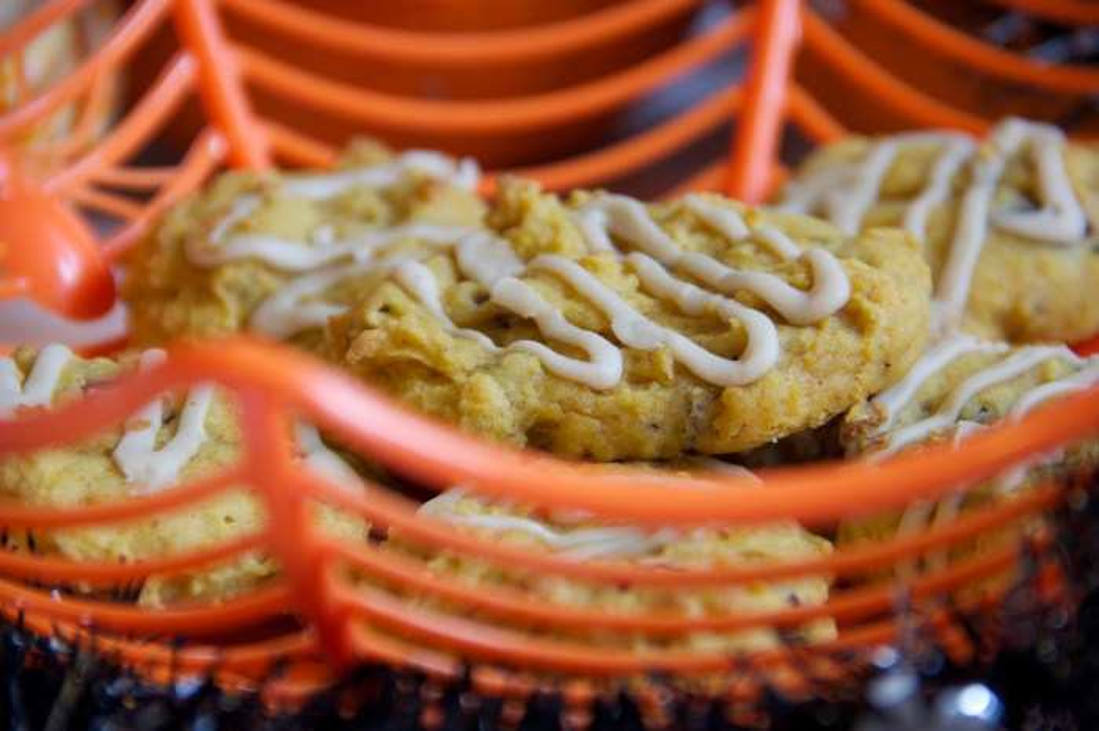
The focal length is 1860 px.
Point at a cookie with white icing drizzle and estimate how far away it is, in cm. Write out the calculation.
Pixel: (644, 327)
Opposite edges: (333, 336), (927, 312)
Apparent size = sqrt((927 - 333)^2 + (336 - 312)^2) = 594 px
Actual size ≈ 6.5 cm
Depth = focal length * actual size / apparent size = 1860 * 6.5 / 594 = 20.4 cm
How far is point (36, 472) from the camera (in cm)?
19.9
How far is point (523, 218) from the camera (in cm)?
22.1
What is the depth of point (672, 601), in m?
0.181
